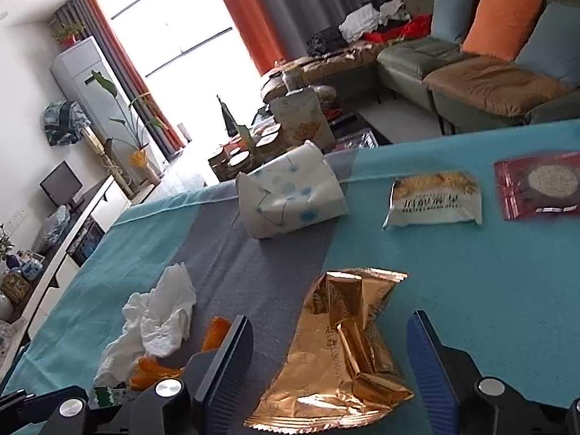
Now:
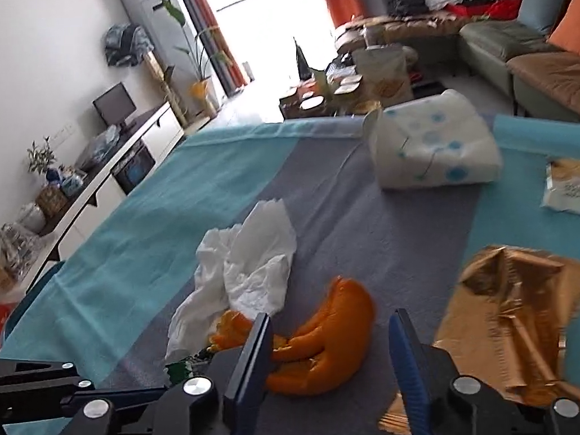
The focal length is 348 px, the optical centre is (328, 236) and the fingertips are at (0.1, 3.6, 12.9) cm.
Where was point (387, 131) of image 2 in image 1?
[249, 191]
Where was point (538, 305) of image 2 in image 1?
[355, 314]
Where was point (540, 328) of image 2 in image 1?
[359, 332]
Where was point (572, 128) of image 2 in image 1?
[430, 143]
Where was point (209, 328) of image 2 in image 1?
[132, 362]
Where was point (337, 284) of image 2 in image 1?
[211, 324]
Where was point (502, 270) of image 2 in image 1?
[327, 291]
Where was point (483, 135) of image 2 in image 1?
[330, 176]
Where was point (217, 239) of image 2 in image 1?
[139, 300]
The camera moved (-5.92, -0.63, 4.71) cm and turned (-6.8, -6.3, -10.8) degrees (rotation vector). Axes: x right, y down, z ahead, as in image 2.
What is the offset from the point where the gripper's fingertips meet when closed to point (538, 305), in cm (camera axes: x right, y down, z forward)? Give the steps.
In image 1: (355, 314)
Lens distortion: too large to triangulate
Depth ≈ 11.9 cm
Right of the camera ≈ 8.5 cm
Down from the camera ≈ 2.8 cm
Offset = (right, down, depth) − fingertips = (8.5, 2.8, 11.9) − (0.1, 3.6, 12.9) = (8.4, -0.8, -1.0) cm
Between the fingers? no
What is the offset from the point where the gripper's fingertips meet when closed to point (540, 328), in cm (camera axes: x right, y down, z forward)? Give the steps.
In image 1: (359, 332)
Lens distortion: too large to triangulate
Depth ≈ 11.3 cm
Right of the camera ≈ 8.3 cm
Down from the camera ≈ 3.6 cm
Offset = (right, down, depth) − fingertips = (8.3, 3.6, 11.3) − (0.1, 3.6, 12.9) = (8.2, 0.0, -1.6) cm
Between the fingers? no
